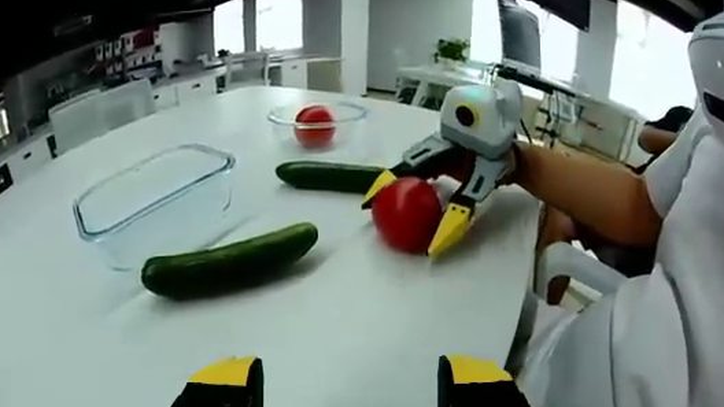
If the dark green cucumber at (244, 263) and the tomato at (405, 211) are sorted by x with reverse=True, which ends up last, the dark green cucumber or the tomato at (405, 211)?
the dark green cucumber
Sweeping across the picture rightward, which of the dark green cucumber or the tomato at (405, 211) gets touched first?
the dark green cucumber
